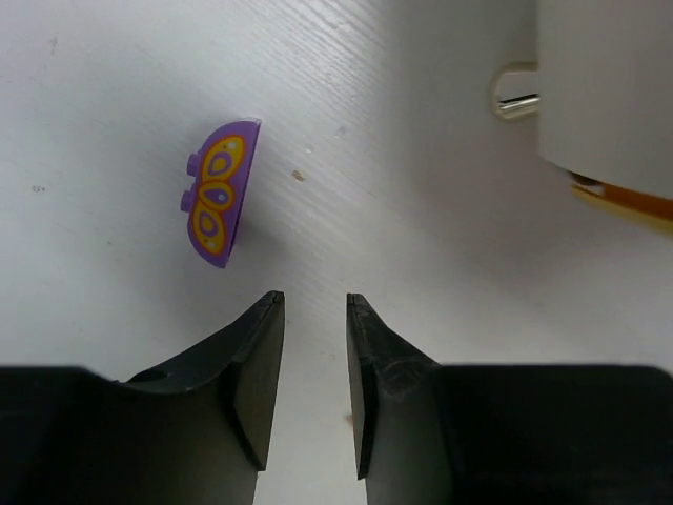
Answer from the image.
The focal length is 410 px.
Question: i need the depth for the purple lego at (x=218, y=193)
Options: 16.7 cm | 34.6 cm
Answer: 16.7 cm

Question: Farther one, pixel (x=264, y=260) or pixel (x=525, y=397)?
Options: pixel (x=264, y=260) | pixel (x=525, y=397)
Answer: pixel (x=264, y=260)

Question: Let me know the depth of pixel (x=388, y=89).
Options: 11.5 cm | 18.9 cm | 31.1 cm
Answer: 18.9 cm

